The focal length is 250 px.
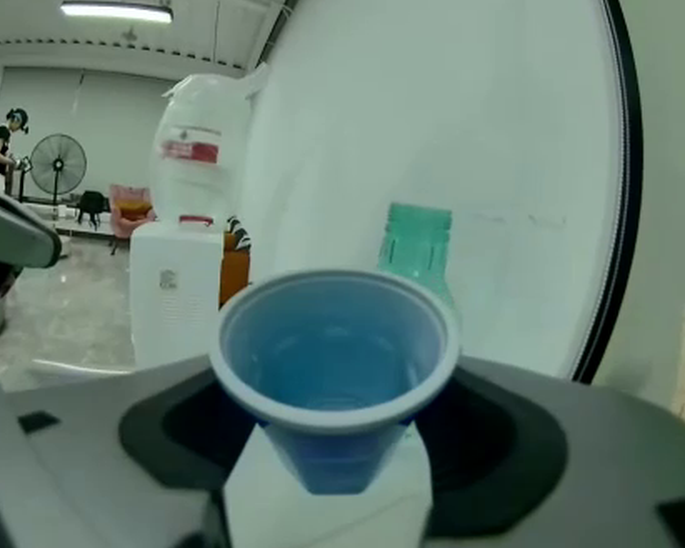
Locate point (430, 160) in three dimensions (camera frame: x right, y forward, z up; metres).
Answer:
(0.145, 0.367, 0.178)

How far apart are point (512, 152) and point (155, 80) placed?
4464 mm

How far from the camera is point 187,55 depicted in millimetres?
2422

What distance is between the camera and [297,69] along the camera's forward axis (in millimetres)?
1096

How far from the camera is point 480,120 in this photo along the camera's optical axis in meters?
0.281

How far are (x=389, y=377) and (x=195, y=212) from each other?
2.537 ft

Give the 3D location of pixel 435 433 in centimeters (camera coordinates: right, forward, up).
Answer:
(4.0, 10.1, -7.0)

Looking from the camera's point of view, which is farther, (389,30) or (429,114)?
(389,30)

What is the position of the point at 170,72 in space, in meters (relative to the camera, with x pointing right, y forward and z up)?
(-2.496, 2.433, 2.799)

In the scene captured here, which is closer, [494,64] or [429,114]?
[494,64]

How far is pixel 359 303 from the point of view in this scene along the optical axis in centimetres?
11.4

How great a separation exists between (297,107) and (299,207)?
0.566 metres

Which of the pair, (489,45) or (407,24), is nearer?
(489,45)

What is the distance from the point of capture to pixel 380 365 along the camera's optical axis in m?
0.122

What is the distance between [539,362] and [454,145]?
0.303 m

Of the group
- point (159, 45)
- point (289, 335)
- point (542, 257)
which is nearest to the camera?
point (289, 335)

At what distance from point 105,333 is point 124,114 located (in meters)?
3.293

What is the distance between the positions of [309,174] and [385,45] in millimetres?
485

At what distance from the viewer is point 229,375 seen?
0.244 ft

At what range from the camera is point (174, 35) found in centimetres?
191.6

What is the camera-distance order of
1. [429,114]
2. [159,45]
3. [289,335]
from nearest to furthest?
[289,335]
[429,114]
[159,45]

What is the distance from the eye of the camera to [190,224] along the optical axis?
692 millimetres

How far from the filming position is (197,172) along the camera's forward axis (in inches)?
25.12
